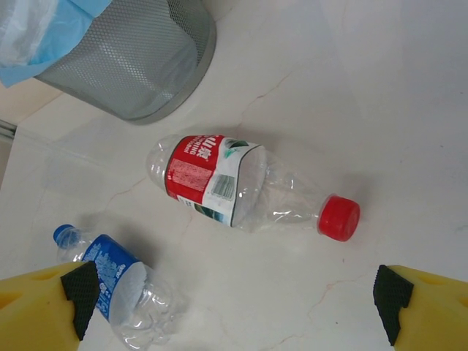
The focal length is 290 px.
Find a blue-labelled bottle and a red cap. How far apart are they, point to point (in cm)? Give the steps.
Blue-labelled bottle: at (139, 303), depth ≈ 29.0 cm
Red cap: at (338, 219), depth ≈ 20.0 cm
Gap across the image ≈ 19.6 cm
Depth gap = 29.0 − 20.0 = 9.0 cm
Distance = √(gap across the image² + depth gap²) = √(19.6² + 9.0²) = 21.6 cm
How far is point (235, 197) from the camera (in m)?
0.26
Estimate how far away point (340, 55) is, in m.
0.29
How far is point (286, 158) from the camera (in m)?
0.29
